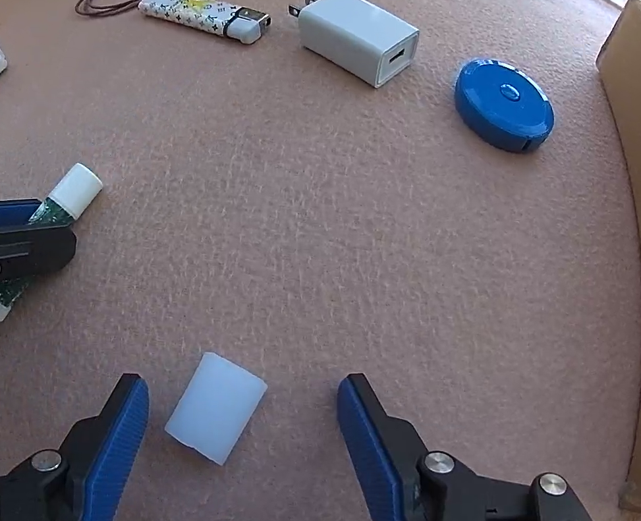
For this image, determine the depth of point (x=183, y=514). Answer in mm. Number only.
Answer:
106
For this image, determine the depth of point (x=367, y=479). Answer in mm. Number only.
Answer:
86
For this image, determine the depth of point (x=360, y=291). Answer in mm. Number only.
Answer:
137
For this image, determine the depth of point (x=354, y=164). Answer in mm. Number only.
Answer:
157
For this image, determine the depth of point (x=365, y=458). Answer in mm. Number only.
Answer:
89
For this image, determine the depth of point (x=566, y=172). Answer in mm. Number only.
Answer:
164
